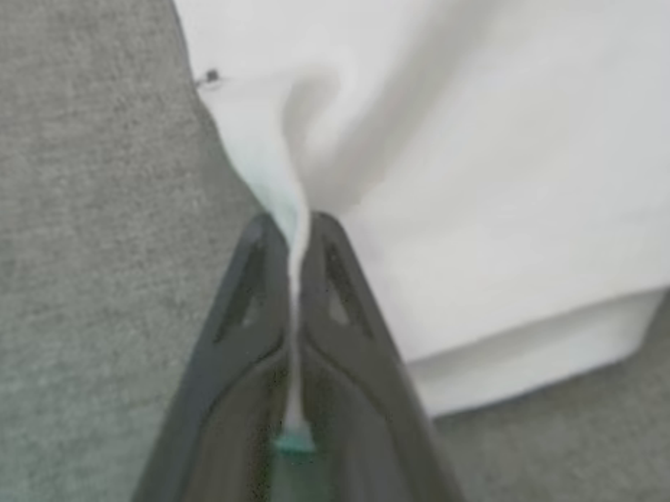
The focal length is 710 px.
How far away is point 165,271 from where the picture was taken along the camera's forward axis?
100 millimetres

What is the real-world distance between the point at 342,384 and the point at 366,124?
0.05m

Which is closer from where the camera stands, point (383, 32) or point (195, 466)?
point (195, 466)

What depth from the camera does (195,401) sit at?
2.86 inches

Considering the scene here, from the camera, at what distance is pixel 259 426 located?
74 mm

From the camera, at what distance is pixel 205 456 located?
0.223ft

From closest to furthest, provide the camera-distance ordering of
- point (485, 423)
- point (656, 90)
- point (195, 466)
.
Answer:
point (195, 466) → point (485, 423) → point (656, 90)

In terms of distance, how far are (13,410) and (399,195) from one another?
6.2 cm

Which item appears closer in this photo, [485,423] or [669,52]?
[485,423]

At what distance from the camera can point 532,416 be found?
0.10m

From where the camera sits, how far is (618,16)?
0.13 meters

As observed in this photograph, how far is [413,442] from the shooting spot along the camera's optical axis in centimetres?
7.1

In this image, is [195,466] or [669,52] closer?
[195,466]

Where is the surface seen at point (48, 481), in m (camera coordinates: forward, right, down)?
(0.086, -0.035, 0.028)

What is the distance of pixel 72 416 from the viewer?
0.294 feet

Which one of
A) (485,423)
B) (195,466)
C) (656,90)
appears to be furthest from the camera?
(656,90)

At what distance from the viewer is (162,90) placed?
4.48 inches

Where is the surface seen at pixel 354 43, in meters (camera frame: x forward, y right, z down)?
(0.116, 0.003, -0.035)

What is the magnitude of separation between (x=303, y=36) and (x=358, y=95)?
0.02 meters

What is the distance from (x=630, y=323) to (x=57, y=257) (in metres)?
0.08

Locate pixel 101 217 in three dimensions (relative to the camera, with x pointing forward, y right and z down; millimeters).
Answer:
(102, -34, -5)

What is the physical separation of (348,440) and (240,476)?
0.038ft

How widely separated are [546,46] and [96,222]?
8.4cm
